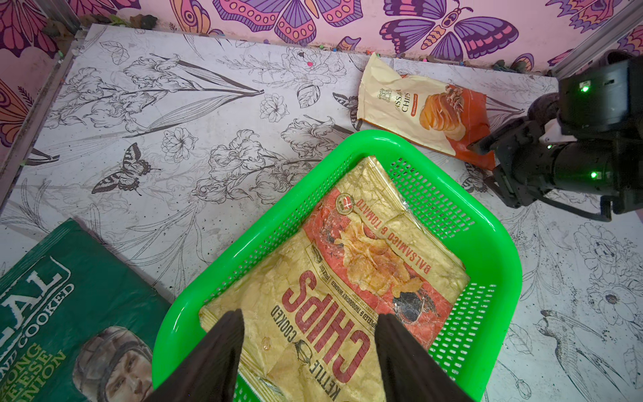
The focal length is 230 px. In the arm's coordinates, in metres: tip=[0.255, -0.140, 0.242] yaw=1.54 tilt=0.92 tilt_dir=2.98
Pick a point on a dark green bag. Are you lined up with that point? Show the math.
Dark green bag: at (81, 312)
Spot straight below the gripper: (286, 315)
Error right in the picture ≈ -0.230 m
Error up in the picture ≈ 0.003 m
Picture right, in the arm's axes = (cos(yaw), sin(yaw)) = (cos(1.54), sin(1.54)) = (0.031, 1.000)
Picture up, in the arm's axes = (-sin(yaw), cos(yaw)) = (-1.000, 0.031)
Move = error right × picture right + error up × picture up = -0.230 × (0.031, 1.000) + 0.003 × (-1.000, 0.031) = (-0.010, -0.230) m
Target = tip + move = (0.255, -0.140) + (-0.010, -0.230) = (0.245, -0.370) m
Distance to move = √((-0.010)² + (-0.230)²) = 0.230 m
Lined up (within 0.02 m)? 0.230 ≥ 0.02, so no
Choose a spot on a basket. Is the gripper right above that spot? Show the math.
Basket: at (465, 348)
Spot straight below the gripper: (286, 315)
Error right in the picture ≈ 0.198 m
Error up in the picture ≈ -0.031 m
Picture right, in the arm's axes = (cos(yaw), sin(yaw)) = (cos(1.54), sin(1.54)) = (0.031, 1.000)
Picture up, in the arm's axes = (-sin(yaw), cos(yaw)) = (-1.000, 0.031)
Move = error right × picture right + error up × picture up = 0.198 × (0.031, 1.000) + (-0.031) × (-1.000, 0.031) = (0.037, 0.197) m
Target = tip + move = (0.255, -0.140) + (0.037, 0.197) = (0.292, 0.057) m
Distance to move = √(0.037² + 0.197²) = 0.200 m
Lined up (within 0.02 m)? 0.200 ≥ 0.02, so no
